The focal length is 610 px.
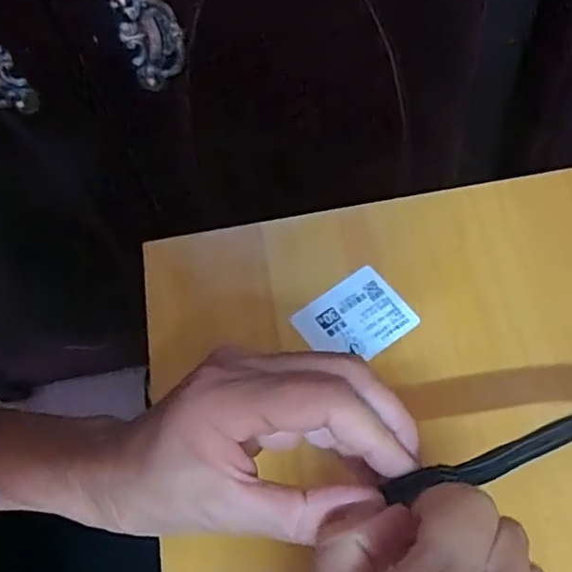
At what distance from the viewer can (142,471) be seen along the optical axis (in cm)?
21.8

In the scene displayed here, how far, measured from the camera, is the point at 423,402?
1.046 ft

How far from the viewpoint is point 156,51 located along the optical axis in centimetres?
45.9

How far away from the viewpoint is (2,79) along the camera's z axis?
0.458 meters

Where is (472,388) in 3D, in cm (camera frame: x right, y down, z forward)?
(10.3, 5.7, 31.9)

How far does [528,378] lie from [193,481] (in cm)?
19.5

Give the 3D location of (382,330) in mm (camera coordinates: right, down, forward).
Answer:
(57, 27, 345)

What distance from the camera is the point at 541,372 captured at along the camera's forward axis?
318 mm

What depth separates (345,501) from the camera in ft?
0.675

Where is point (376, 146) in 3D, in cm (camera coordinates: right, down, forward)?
(8.7, -12.6, 58.3)

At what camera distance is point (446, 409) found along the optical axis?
0.315 m

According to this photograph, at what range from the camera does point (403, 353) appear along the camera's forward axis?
33.6 cm

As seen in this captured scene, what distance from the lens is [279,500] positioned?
20.9cm
